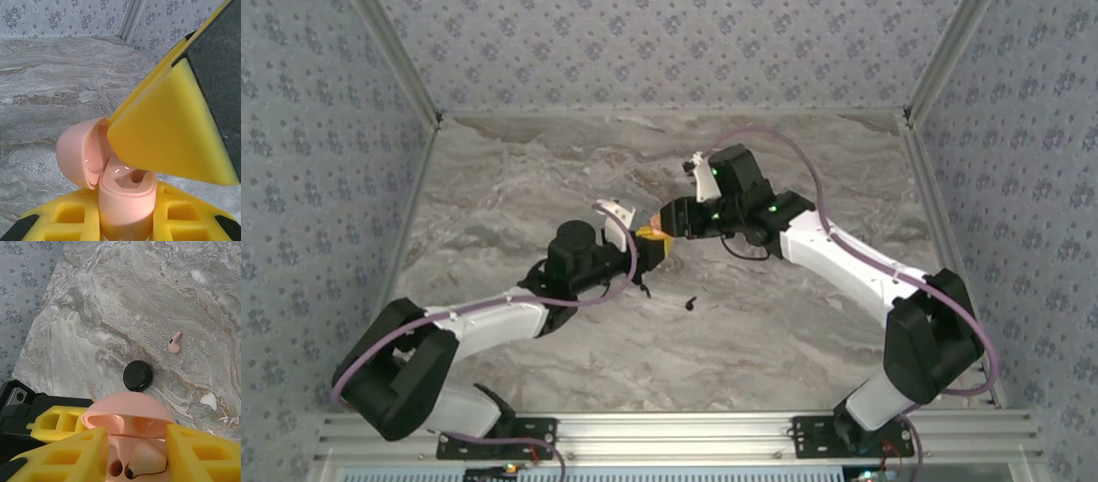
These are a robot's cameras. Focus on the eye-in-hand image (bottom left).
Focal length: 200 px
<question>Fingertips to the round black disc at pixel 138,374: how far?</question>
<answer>approximately 20.5 centimetres</answer>
